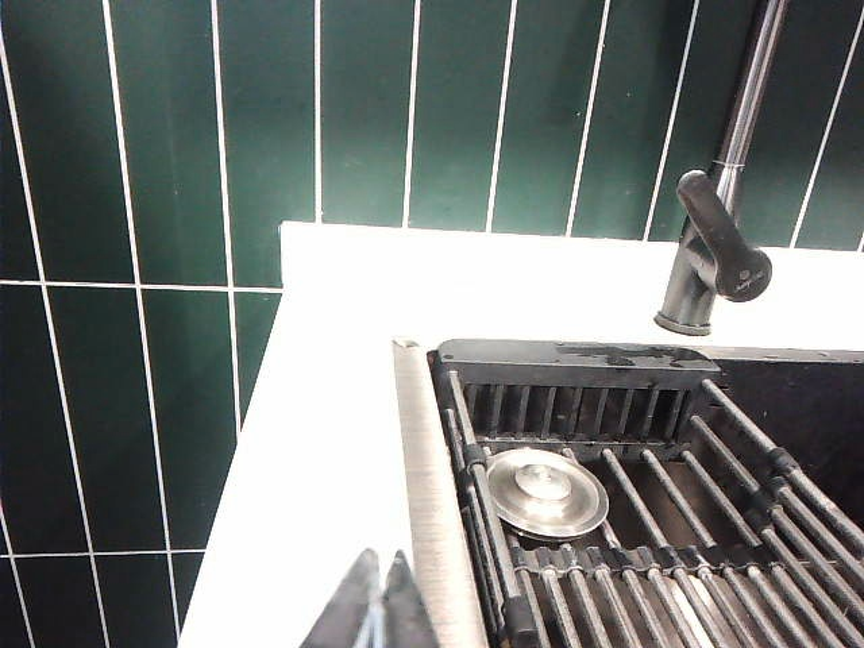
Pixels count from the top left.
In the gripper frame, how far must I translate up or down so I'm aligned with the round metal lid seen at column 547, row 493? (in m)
down by 0.21 m
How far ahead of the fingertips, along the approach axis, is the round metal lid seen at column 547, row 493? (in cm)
23 cm
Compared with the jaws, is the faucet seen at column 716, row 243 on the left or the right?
right
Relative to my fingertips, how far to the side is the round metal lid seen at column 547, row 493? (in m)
right by 0.07 m
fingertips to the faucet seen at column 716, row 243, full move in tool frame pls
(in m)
right by 0.20 m, down by 0.08 m, forward by 0.35 m
